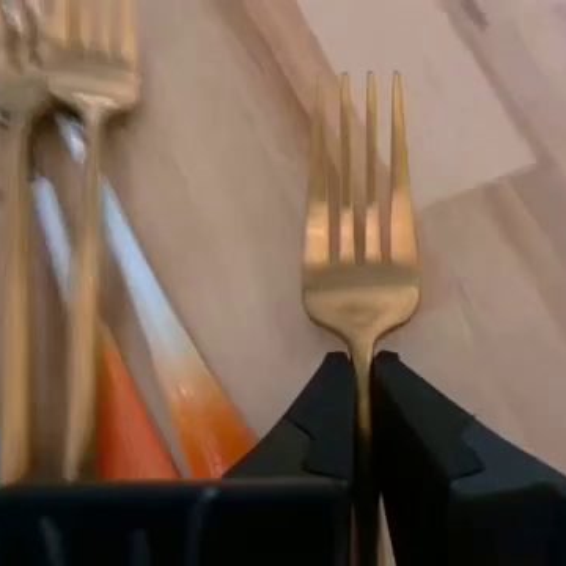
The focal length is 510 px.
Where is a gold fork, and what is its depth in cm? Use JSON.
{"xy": [359, 290], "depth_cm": 12.4}
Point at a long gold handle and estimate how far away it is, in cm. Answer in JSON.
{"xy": [13, 382], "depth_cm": 11.6}
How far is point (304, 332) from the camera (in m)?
0.128
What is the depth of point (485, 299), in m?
0.131
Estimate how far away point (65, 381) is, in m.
0.122
